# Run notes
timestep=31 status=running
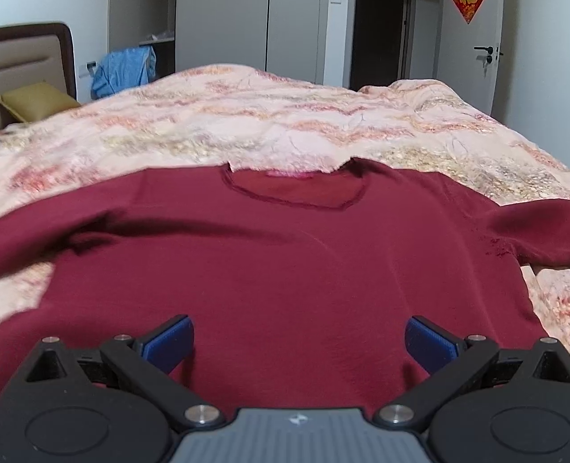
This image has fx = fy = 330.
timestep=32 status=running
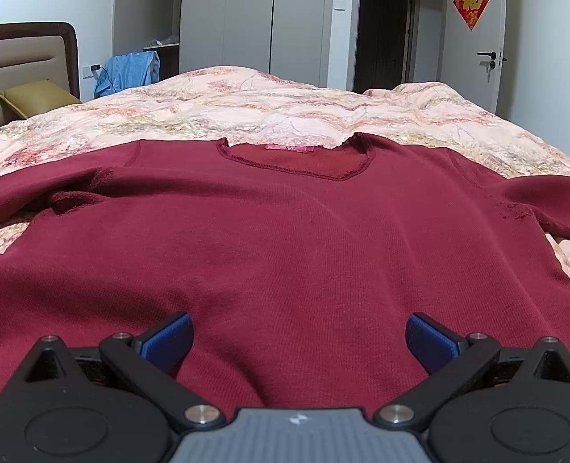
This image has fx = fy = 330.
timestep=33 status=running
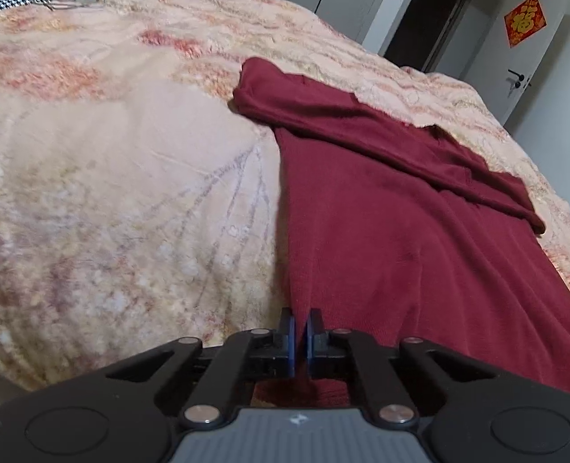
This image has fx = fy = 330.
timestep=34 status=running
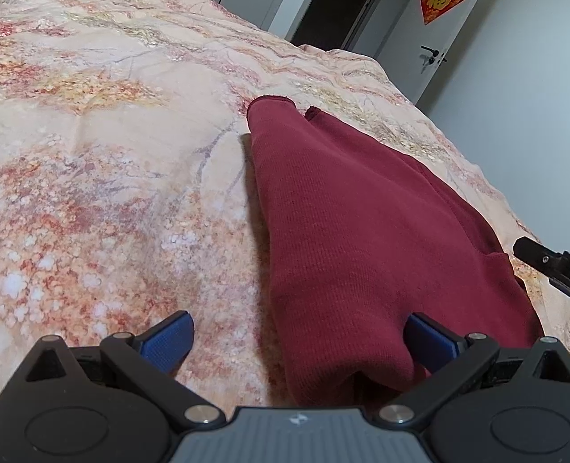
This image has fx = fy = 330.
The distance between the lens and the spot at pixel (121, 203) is 17.0 cm.
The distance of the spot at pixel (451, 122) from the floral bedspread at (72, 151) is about 256.2 cm.
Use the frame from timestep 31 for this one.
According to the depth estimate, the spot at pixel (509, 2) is 167.7 cm from the camera.
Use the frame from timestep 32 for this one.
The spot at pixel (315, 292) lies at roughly 15.5 cm from the camera.
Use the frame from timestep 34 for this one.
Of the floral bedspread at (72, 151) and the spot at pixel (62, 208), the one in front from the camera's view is the spot at pixel (62, 208).
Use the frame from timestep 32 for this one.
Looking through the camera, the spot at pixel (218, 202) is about 24.0 cm away.
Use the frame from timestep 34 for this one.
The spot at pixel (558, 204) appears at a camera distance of 124.7 cm.
